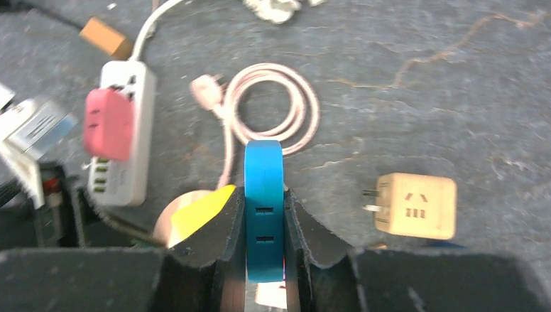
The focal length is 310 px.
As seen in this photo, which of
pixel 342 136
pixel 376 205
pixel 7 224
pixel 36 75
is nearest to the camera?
pixel 7 224

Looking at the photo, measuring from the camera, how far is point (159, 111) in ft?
1.18

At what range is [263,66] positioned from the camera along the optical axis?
354 millimetres

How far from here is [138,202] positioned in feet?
1.10

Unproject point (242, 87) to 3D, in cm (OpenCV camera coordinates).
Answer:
(-3.6, -7.5, 33.7)

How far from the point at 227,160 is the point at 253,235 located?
214 mm

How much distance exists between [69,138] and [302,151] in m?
0.28

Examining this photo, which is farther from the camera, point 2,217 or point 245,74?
point 245,74

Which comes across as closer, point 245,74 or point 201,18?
point 245,74

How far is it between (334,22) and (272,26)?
7.5 centimetres

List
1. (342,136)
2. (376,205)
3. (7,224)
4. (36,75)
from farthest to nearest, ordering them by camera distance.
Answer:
(36,75), (342,136), (376,205), (7,224)

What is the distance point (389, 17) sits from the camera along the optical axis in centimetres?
36.7

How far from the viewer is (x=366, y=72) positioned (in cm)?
35.8

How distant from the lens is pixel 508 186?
335mm

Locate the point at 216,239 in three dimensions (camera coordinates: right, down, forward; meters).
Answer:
(-0.017, 0.023, 0.085)

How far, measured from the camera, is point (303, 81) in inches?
14.06

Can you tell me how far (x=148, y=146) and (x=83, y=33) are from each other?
0.499 feet

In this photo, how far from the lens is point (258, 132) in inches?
13.67

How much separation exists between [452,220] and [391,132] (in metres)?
0.11

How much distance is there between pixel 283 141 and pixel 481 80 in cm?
23.6

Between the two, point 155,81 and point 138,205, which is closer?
point 138,205

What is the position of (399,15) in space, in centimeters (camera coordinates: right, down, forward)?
(14.7, -16.6, 36.7)

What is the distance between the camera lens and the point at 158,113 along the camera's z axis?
1.180ft
